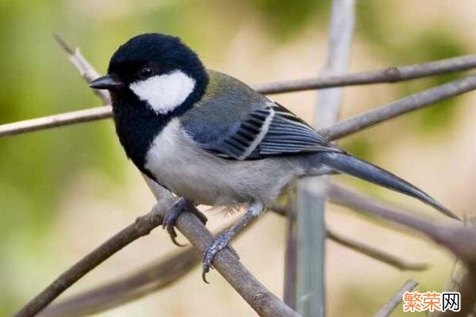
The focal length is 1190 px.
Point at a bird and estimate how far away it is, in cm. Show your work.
Location: (216, 135)
Edges: (93, 81), (454, 217)
Apparent size = sqrt((454 - 93)^2 + (217 - 81)^2) = 386 px
Real size ≈ 13.3 cm
Depth = focal length * real size / apparent size = 1190 * 13.3 / 386 = 41.0 cm
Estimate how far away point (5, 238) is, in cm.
45.0
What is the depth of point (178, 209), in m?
0.395
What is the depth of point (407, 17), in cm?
47.9
